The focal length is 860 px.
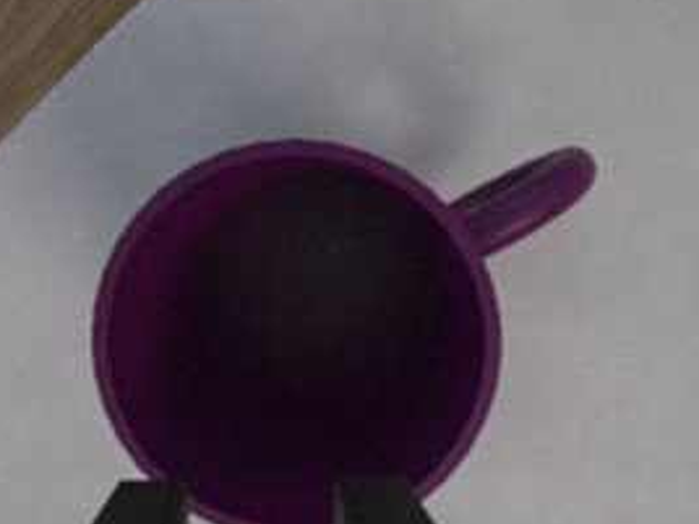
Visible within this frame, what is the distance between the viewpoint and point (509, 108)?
24.7 centimetres

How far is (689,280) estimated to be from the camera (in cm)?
25.1

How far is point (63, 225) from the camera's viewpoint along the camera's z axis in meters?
0.251

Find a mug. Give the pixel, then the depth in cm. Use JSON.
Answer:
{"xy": [309, 327], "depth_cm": 24.9}

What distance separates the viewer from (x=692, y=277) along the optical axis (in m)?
0.251

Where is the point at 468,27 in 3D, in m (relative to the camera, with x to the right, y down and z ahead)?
(0.036, -0.068, 0.245)

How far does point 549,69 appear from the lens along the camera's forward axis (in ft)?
0.806

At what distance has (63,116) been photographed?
0.814ft

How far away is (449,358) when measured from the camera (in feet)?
0.665

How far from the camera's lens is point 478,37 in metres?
0.245
